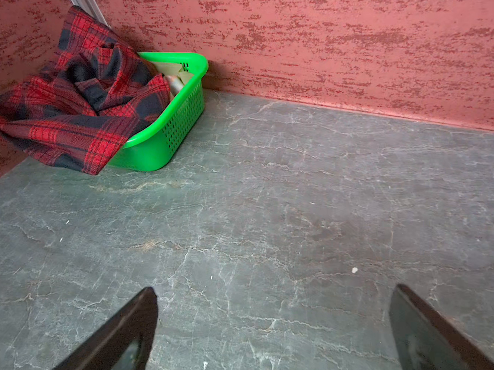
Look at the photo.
Hey, if I nudge the gripper 48 cm forward, are the fingertips going to end up short of the green perforated basket at [149, 148]? Answer in JSON.
Answer:
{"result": false}
Please state how far the green perforated basket at [149, 148] has to travel left/right, up/down and forward/back, in directions relative to the camera, to get to the plaid cloth at [55, 132]. [cm] Count left and down and forward as positive. Answer in JSON.
Answer:
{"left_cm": 9.1, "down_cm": -1.7, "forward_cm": -6.7}
